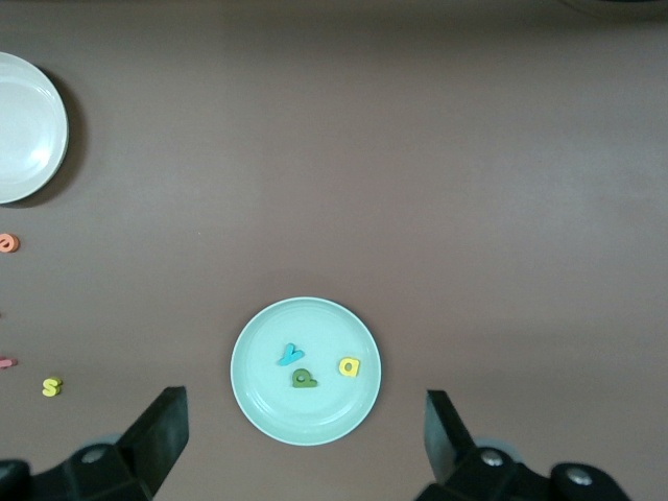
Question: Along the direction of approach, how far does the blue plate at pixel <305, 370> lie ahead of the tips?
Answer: 0.369 m in the pointing direction.

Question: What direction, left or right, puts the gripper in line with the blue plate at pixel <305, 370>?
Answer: Going by the photo, left.

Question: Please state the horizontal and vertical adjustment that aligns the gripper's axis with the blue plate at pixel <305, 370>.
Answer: You'd move 0.028 m left and 0.143 m down.

